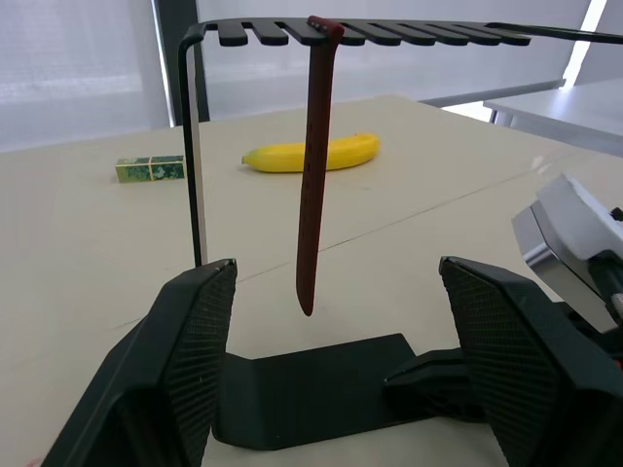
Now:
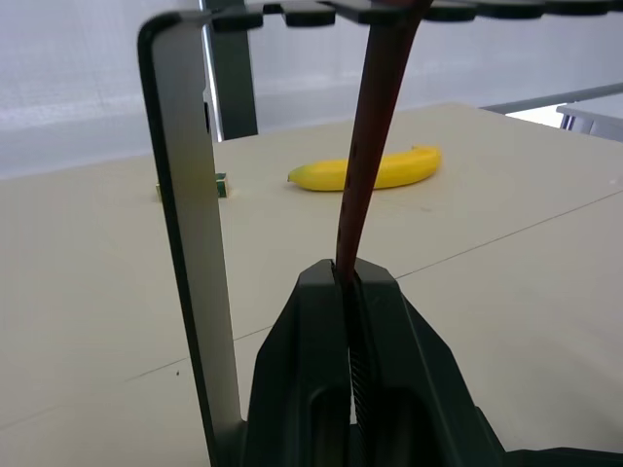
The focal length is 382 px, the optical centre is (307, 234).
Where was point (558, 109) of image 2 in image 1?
[484, 104]
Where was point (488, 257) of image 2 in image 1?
[415, 226]
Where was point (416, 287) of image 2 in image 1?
[356, 250]
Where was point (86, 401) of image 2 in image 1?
[73, 347]
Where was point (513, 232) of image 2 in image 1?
[437, 206]
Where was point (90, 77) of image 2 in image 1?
[33, 57]
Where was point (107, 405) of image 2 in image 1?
[93, 349]
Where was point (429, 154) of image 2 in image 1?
[369, 140]
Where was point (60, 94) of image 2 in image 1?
[1, 74]
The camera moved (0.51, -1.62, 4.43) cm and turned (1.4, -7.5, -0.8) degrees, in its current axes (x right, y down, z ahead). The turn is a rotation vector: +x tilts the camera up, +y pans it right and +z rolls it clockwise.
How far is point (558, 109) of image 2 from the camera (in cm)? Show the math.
Match in image 1: (484, 104)
Lens distortion: too large to triangulate
Estimated depth: about 101.8 cm
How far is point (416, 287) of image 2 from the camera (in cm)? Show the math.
Match in image 1: (356, 250)
Lens distortion: small
With the camera's turn undone = (356, 250) rotated by (-1.4, 7.5, 0.8) degrees = (408, 261)
Parallax in y = 261 - 287 = -26 px
Pixels from centre = 261 - 234 = 27 px
Depth = (focal length * move down - pixels from centre * move ahead) / parallax = (382 * (-1.62) - 27 * 4.43) / (-26) = (-618.84 - 119.61) / (-26) = -738.45 / (-26) = 28.4 cm
